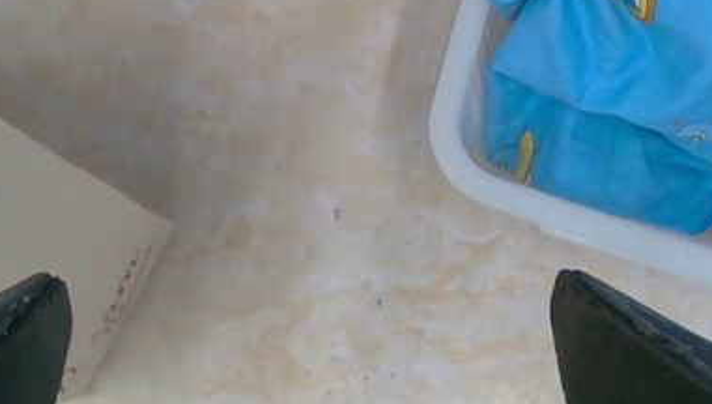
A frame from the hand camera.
I want to know how far the spot at pixel (309, 343) is from the camera.
Answer: 46.1 cm
I want to know how far the spot at pixel (357, 14) is from the camera.
Answer: 49.1 cm
I want to know how far the spot at pixel (189, 36) is from the camera.
Answer: 48.7 cm
I want to know how far the spot at pixel (163, 53) is from the camera.
Answer: 48.5 cm
I want to know how far the spot at pixel (341, 193) is from the camera.
Answer: 47.4 cm
I want to know how far the spot at pixel (544, 393) is from the camera.
Answer: 45.9 cm
Say the depth of the spot at pixel (669, 288).
Answer: 46.8 cm
how far is the spot at pixel (163, 53) from the spot at pixel (341, 193) in real life
Answer: 13.8 cm
